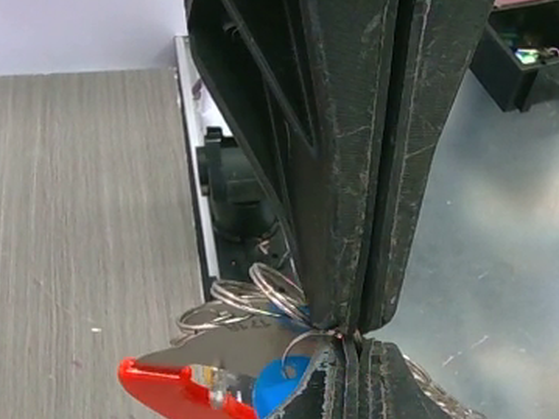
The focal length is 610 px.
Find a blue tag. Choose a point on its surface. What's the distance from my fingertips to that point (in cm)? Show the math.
Where the fingertips would meet: pixel (359, 350), depth ≈ 14.9 cm
Blue tag: pixel (276, 382), depth ≈ 13.8 cm
Forward = object depth − fingertip depth = 13.8 − 14.9 = -1.1 cm
Right of the fingertips ≈ -1.9 cm
Down from the fingertips ≈ 0.6 cm
Total distance = √(forward² + right² + down²) = √((-1.1)² + (-1.9)² + 0.6²) = 2.3 cm
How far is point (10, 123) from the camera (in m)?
0.664
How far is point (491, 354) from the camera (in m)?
0.589
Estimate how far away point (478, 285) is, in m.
0.631
